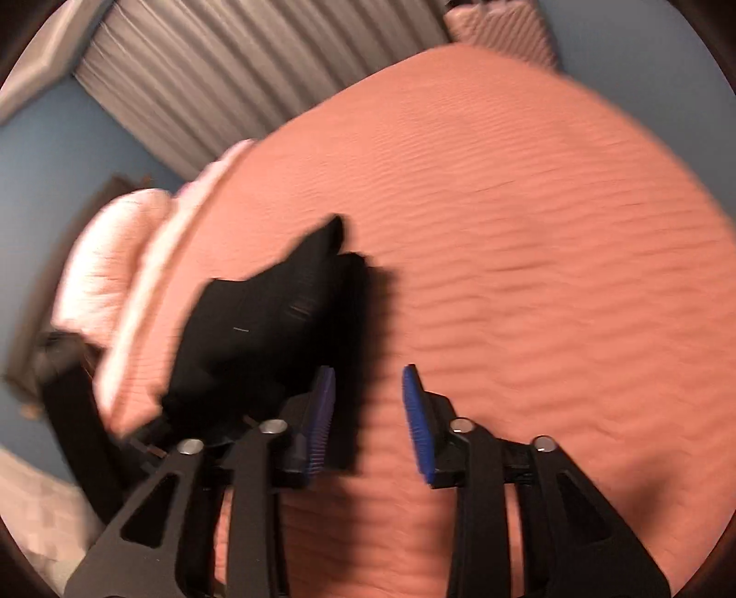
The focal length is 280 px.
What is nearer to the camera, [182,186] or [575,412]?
[575,412]

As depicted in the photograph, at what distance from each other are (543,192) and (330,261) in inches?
9.42

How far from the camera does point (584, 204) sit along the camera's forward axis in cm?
21.7

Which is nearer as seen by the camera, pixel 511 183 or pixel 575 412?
pixel 575 412

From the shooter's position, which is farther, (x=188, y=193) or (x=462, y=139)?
(x=188, y=193)

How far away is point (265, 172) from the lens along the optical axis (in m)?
0.795

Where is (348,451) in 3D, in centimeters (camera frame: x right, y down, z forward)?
(-1.7, 12.6, 21.2)

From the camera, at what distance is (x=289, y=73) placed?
1.215 meters

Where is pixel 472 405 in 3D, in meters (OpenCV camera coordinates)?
(0.074, 0.076, 0.185)

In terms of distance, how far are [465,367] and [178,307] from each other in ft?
2.145

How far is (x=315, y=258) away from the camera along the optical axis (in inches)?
8.96

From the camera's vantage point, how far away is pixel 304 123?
99.1 centimetres

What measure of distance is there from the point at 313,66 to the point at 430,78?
1024 mm

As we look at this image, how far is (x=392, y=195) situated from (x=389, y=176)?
5.3 cm

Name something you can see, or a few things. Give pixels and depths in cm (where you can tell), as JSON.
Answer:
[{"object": "pants", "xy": [258, 331]}, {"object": "bare bedspread", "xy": [529, 276], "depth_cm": 21.4}]

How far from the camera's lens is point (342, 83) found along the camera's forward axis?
1317mm

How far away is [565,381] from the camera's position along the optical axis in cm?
15.8

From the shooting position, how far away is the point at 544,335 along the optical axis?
0.184 metres
